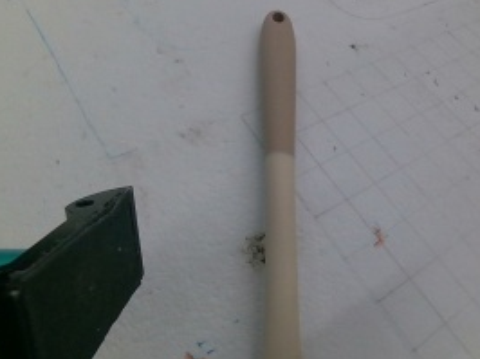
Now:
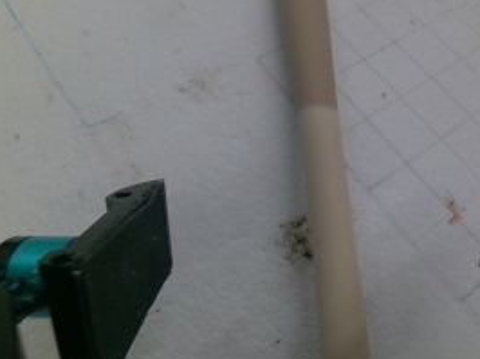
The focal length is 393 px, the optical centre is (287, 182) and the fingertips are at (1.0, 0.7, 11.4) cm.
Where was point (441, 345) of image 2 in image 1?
[358, 333]
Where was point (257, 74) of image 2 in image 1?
[239, 127]
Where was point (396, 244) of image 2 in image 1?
[332, 258]
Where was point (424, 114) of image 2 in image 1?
[364, 164]
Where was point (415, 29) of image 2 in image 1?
[365, 100]
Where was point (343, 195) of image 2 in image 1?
[295, 219]
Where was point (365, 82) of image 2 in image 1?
[321, 137]
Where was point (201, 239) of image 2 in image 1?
[186, 243]
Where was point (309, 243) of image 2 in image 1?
[265, 253]
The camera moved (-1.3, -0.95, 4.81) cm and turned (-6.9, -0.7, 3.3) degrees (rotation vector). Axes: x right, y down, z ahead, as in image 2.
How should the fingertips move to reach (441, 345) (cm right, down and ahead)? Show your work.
Match in image 1: (358, 333)
Lens distortion: small
Without the rotation = (358, 333) rotated by (6.9, 0.7, -3.3) degrees = (367, 277)
Shift in x = 367 - 441 = -74 px
Pixels from centre = 367 - 287 = 80 px
Depth = (focal length * move right - pixels from centre * move ahead) / shift = (393 * (-1.3) - 80 * 4.81) / (-74) = (-510.9 - 384.8) / (-74) = -895.7 / (-74) = 12.1 cm
Right of the camera = (x - centre x) * depth / focal length = (441 - 287) * 12.1 / 393 = 4.7 cm
Down from the camera = (y - centre y) * depth / focal length = (345 - 182) * 12.1 / 393 = 5.0 cm
Offset = (right, down, depth) - fingertips = (4.7, 5.0, 12.1) - (1.0, 0.7, 11.4) = (3.7, 4.3, 0.7) cm
Between the fingers? no
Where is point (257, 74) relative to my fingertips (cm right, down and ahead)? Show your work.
Match in image 1: (239, 127)
Lens distortion: small, but the point shifts too little to triangulate reliably
Depth ≈ 15.8 cm
Right of the camera = (x - centre x) * depth / focal length = (257 - 287) * 15.8 / 393 = -1.2 cm
Down from the camera = (y - centre y) * depth / focal length = (74 - 182) * 15.8 / 393 = -4.3 cm
Offset = (right, down, depth) - fingertips = (-1.2, -4.3, 15.8) - (1.0, 0.7, 11.4) = (-2.2, -5.0, 4.4) cm
Between the fingers? no
